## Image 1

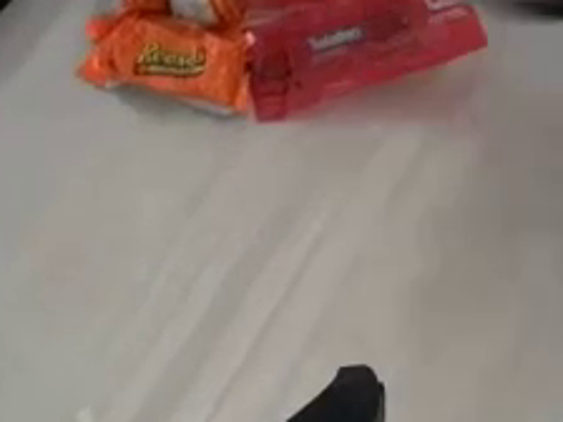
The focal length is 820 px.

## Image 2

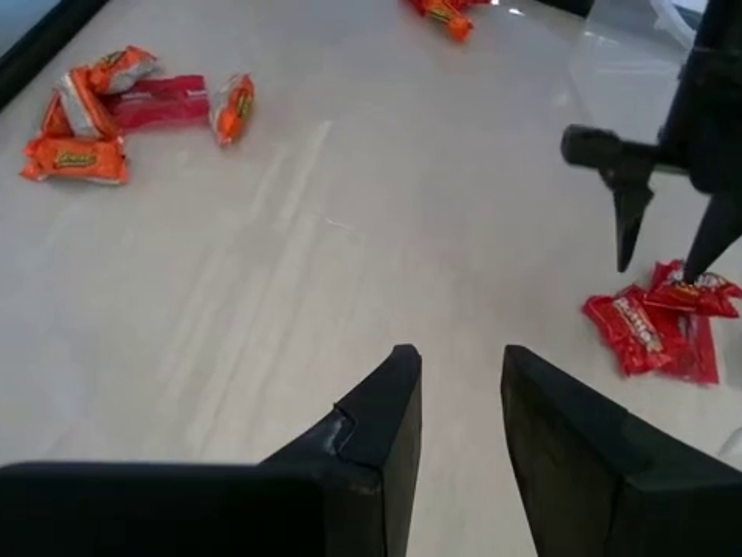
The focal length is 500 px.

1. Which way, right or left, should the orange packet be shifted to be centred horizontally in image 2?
Right.
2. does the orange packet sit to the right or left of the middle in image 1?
Left.
